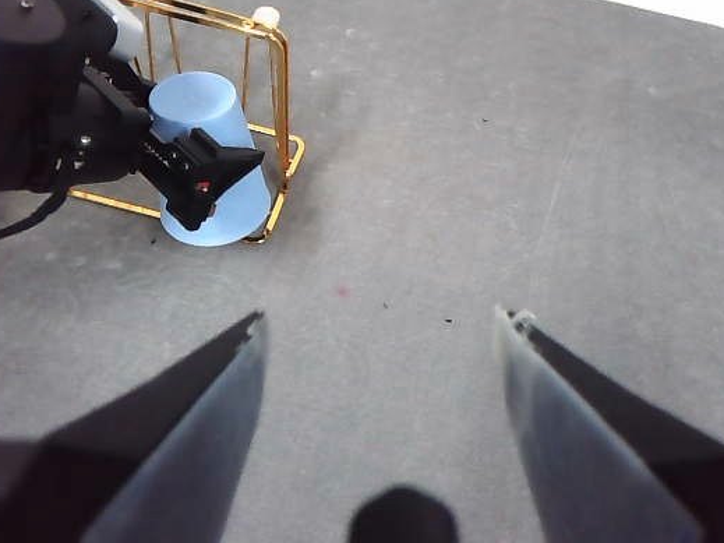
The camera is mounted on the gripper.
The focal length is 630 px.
If the gripper moved left, as seen from its wrist camera, would that carry it toward the held cup @ <194, 99>?

Yes

From the camera's view, which side of the gripper, right or left, is opposite the side the held cup @ <194, 99> is on?

Right

